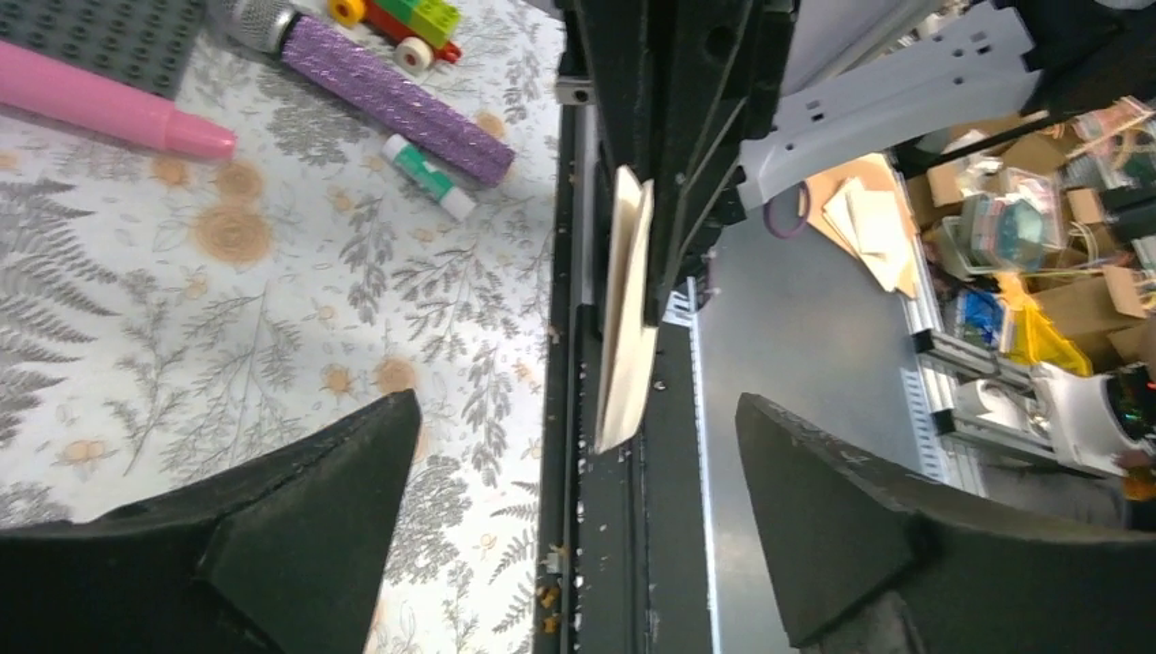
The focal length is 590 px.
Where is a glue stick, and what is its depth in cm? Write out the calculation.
Location: (398, 150)
Endpoints: (387, 141), (469, 211)
Apparent size = √((469 − 387)² + (211 − 141)²) = 108 px
Actual size ≈ 8.1 cm
Distance from the camera = focal length × actual size ÷ apparent size = 590 × 8.1 ÷ 108 = 44.2 cm
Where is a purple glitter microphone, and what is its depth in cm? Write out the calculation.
Location: (270, 27)
Endpoints: (349, 101), (375, 56)
Apparent size = √((375 − 349)² + (101 − 56)²) = 52 px
Actual size ≈ 3.9 cm
Distance from the camera = focal length × actual size ÷ apparent size = 590 × 3.9 ÷ 52 = 44.2 cm
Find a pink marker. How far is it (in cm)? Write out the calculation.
Location: (53, 89)
Endpoints: (104, 133), (121, 84)
Apparent size = √((121 − 104)² + (133 − 84)²) = 52 px
Actual size ≈ 3.1 cm
Distance from the camera = focal length × actual size ÷ apparent size = 590 × 3.1 ÷ 52 = 35.2 cm
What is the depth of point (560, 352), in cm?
48.4
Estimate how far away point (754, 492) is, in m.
0.118
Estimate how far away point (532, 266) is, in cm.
50.0
